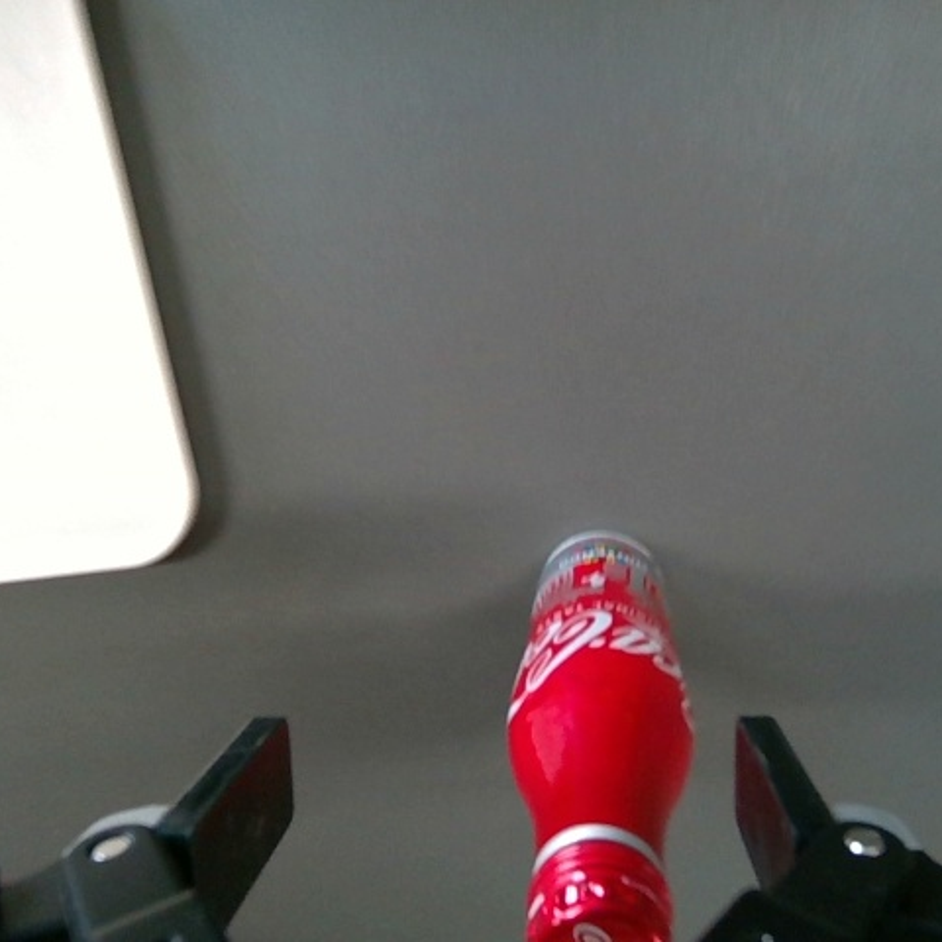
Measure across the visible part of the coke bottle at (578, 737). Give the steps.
True size ≈ 4.6 cm
Edge pixels: (509, 737), (693, 737)
Apparent size = 693 - 509 = 184 px
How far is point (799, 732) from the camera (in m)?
0.315
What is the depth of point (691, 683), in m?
0.311
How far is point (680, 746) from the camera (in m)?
0.181
